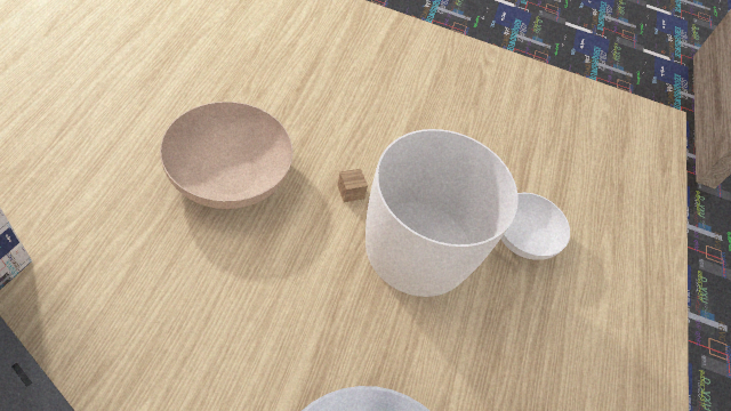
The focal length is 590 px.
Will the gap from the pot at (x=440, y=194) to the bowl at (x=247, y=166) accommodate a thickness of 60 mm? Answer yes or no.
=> yes
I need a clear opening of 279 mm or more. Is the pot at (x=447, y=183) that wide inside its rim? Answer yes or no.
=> no
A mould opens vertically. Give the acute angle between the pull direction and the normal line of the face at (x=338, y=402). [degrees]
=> 49 degrees
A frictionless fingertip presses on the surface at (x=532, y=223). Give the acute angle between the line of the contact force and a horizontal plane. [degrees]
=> 89 degrees
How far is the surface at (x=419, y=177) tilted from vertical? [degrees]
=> 5 degrees
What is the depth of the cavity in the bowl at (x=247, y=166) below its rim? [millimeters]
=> 44 mm
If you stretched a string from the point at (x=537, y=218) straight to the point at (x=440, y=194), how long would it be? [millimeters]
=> 128 mm
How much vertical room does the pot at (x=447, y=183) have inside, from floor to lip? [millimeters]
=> 119 mm
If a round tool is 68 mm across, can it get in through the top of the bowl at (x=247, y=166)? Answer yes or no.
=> yes
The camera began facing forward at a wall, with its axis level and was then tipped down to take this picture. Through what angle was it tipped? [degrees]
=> 54 degrees
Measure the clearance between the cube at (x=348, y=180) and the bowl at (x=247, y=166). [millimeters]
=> 58 mm
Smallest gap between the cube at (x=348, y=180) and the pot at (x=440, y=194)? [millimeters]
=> 22 mm
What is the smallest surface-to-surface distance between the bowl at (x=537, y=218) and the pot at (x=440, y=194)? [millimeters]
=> 23 mm
